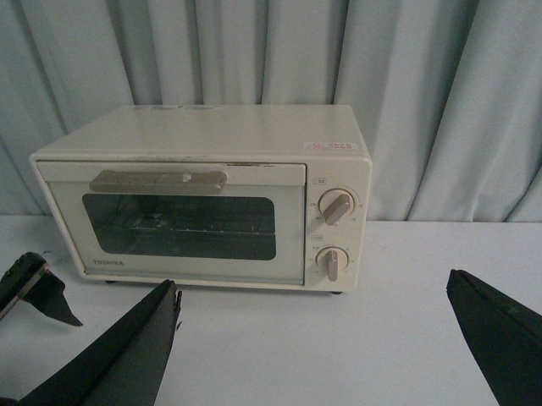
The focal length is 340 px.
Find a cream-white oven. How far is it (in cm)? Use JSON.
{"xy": [243, 196], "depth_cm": 35.9}
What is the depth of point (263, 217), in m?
0.372
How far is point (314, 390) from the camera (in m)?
0.340
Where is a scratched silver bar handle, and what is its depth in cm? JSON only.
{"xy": [181, 183], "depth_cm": 32.6}
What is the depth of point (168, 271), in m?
0.430
